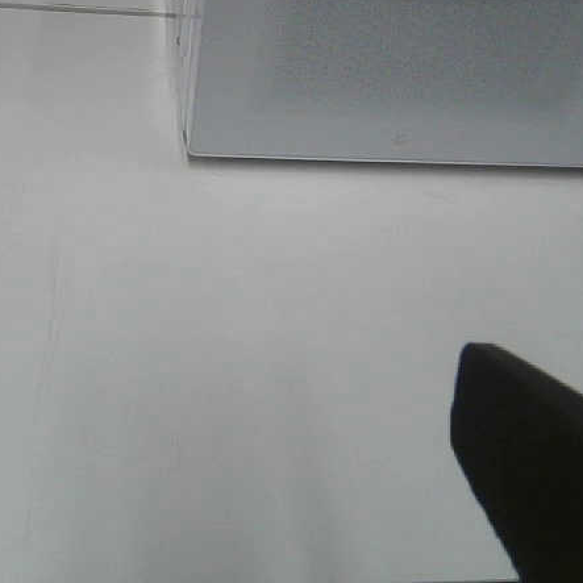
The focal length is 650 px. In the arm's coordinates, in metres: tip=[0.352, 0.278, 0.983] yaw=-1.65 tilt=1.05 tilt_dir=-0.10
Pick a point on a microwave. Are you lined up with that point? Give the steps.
Microwave: at (399, 58)
Spot straight below the gripper: below the image
Offset right in the image: about 0.158 m
Offset up in the image: about 0.355 m
Image right, in the arm's axes = (cos(yaw), sin(yaw)) = (cos(-1.65), sin(-1.65)) = (-0.079, -0.997)
Image up, in the arm's axes = (-sin(yaw), cos(yaw)) = (0.997, -0.079)
Move = offset right * image right + offset up * image up = 0.158 * (-0.079, -0.997) + 0.355 * (0.997, -0.079) = (0.341, -0.186) m
New position = tip + move = (0.352, 0.278) + (0.341, -0.186) = (0.693, 0.092) m
Distance to move = sqrt(0.341^2 + (-0.186)^2) = 0.388 m
Lined up (within 0.02 m)? 0.388 >= 0.02, so no
